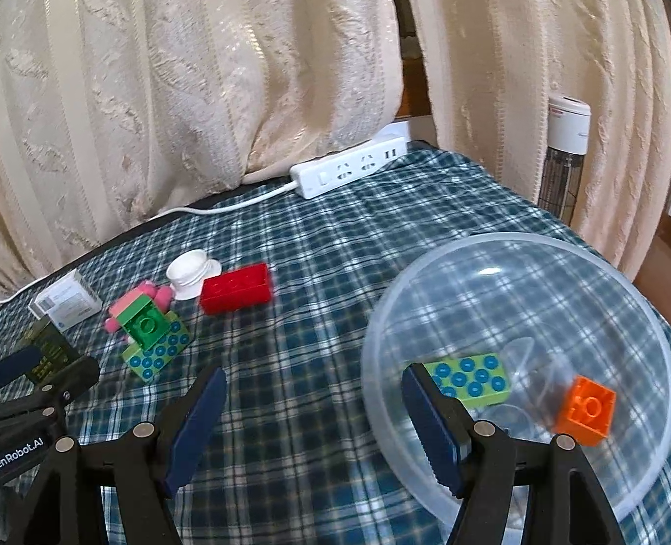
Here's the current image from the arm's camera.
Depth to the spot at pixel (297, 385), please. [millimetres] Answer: 191 mm, roughly.
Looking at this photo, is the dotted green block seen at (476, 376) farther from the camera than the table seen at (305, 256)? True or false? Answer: False.
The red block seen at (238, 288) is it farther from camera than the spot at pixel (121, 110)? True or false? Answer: False.
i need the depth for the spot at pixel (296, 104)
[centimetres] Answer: The spot at pixel (296, 104) sits about 42.5 cm away.
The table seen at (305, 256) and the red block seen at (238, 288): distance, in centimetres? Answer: Looks like 7.9 cm.
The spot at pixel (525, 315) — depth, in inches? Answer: That's 7.8 in.
